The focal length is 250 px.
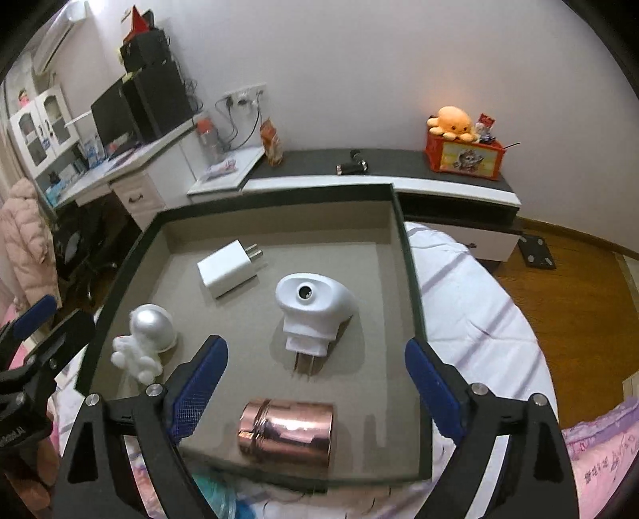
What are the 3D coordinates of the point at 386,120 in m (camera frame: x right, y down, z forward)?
(0.330, -0.708, 0.942)

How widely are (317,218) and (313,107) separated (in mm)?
1012

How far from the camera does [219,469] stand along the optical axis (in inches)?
5.12

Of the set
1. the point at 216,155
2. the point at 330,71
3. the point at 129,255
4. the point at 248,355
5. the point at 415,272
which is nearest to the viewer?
the point at 415,272

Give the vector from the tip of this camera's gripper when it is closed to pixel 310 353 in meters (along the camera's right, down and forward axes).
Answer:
(-0.004, 0.018, 0.034)

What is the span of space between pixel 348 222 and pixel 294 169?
34.47 inches

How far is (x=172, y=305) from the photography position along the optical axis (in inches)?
9.23

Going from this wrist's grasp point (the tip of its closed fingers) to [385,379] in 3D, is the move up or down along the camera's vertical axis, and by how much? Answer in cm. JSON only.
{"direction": "down", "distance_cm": 4.0}

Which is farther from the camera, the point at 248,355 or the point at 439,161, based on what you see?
the point at 439,161

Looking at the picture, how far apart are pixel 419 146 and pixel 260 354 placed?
47.03 inches

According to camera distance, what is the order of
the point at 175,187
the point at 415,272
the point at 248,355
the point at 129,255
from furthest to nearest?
the point at 175,187 → the point at 129,255 → the point at 248,355 → the point at 415,272

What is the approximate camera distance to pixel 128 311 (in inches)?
8.23

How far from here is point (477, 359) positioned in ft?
0.505

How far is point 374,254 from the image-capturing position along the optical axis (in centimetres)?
23.6

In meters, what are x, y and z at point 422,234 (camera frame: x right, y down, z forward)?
(0.117, -0.042, 0.247)

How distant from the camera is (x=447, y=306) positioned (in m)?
0.187

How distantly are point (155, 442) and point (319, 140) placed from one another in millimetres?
1267

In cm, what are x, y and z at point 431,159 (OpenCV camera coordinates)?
(50.5, -49.2, 89.4)

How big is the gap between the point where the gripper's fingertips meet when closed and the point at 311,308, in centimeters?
2.8

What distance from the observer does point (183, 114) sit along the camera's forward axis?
91.1cm

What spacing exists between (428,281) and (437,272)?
1.5 centimetres

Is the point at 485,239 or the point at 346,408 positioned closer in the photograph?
the point at 346,408

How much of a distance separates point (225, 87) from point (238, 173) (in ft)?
1.643

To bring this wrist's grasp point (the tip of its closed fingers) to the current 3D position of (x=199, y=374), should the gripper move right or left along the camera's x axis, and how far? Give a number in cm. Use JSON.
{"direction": "left", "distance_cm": 4.5}

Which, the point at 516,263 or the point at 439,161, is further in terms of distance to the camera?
the point at 516,263

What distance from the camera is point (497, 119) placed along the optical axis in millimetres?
742

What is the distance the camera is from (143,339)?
0.163 m
